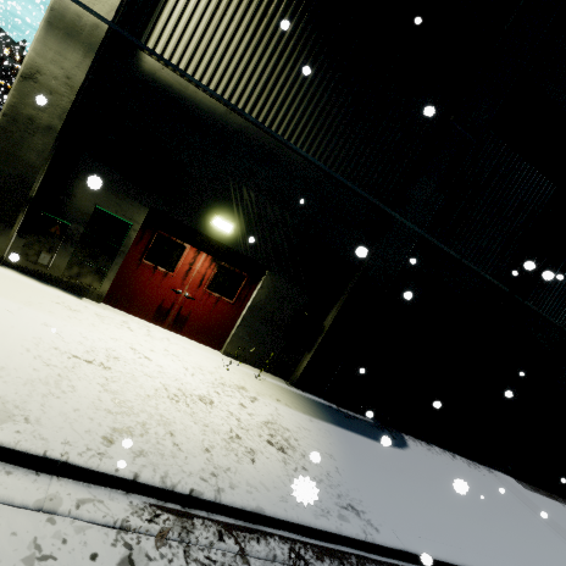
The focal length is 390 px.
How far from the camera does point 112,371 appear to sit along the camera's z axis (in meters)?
5.84

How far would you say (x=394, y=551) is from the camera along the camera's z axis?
19.4 feet

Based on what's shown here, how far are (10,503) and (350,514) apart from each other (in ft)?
15.1

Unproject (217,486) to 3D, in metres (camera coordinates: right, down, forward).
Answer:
(-0.82, 2.48, 4.77)

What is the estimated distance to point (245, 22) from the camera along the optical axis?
7.44m

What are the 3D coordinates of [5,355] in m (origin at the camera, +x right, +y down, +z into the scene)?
(-3.60, 0.94, 4.71)

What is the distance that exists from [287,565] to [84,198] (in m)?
6.88

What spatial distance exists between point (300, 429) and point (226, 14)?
8177mm

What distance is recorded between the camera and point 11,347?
4939mm

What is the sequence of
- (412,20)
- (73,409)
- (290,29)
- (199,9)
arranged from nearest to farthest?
(73,409) → (199,9) → (290,29) → (412,20)

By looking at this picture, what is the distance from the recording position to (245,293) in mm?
9172

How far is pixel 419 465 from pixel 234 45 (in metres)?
10.2

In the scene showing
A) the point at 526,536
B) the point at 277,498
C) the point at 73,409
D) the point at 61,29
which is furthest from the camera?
the point at 526,536

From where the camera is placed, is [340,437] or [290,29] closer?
[290,29]

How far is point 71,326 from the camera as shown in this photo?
640 cm

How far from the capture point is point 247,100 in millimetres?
7858

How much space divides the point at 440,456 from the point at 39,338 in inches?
423

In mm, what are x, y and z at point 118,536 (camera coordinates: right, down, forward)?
(-1622, 2478, 3724)

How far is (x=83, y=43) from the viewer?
21.1 feet

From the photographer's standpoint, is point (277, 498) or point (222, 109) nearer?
point (277, 498)

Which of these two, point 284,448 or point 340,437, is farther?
point 340,437

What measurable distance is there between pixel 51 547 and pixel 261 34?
8.57 meters

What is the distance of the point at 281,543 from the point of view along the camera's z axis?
484cm
